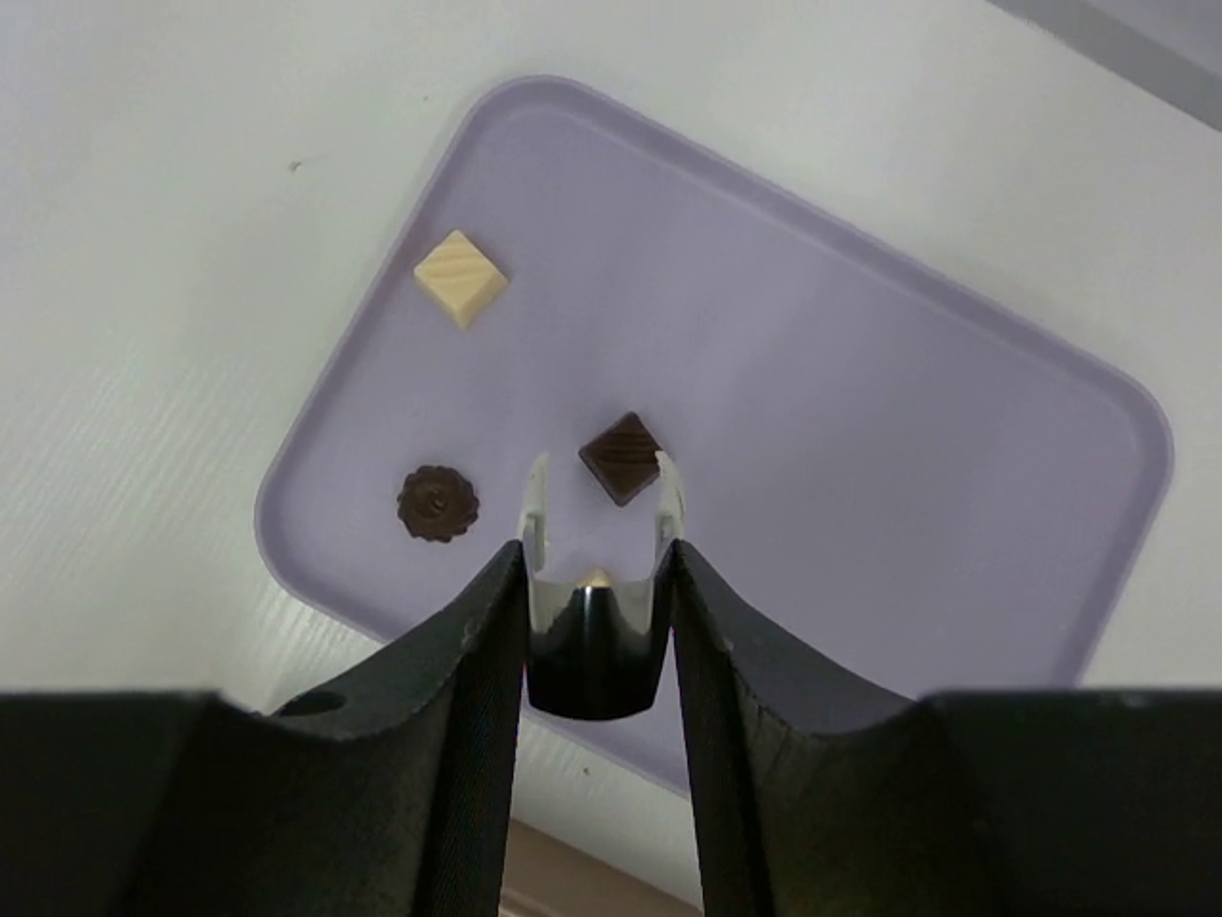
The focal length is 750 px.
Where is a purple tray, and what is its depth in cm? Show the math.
Location: (923, 482)
Edge pixels: (364, 302), (1076, 675)
Size in the image = sqrt((1076 - 364)**2 + (675 - 302)**2) = 804 px
Real size ~ 31.3 cm
Depth = focal length * real size / size in the image = 750 * 31.3 / 804 = 29.2 cm
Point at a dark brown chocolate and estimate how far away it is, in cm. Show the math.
Location: (440, 505)
Edge pixels: (400, 504), (478, 504)
Size in the image = 478 - 400 = 78 px
Real size ~ 2.8 cm
Depth = focal length * real size / size in the image = 750 * 2.8 / 78 = 26.9 cm
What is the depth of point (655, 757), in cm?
28.2
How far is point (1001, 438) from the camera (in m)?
0.30
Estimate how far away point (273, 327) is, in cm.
28.7
